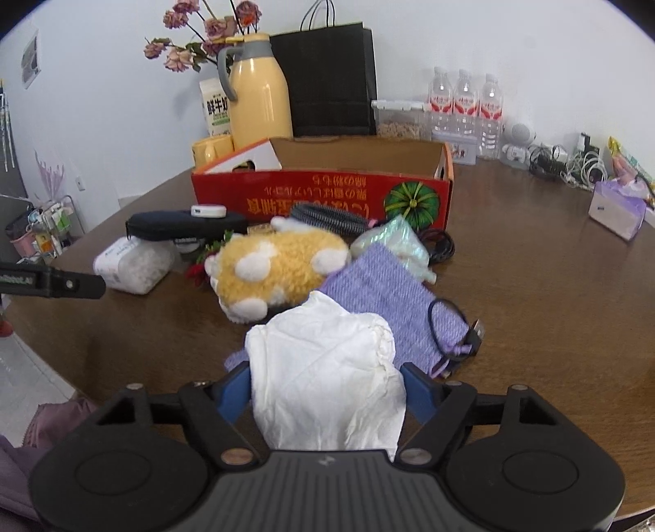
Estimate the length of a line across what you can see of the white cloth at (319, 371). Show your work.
Real span: about 6.6 cm
Edges: (250, 365), (402, 380)
Span in pixels = sqrt((402 - 250)^2 + (380 - 365)^2) = 153 px
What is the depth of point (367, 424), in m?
0.116
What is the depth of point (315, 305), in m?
0.151
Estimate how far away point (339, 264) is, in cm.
20.2
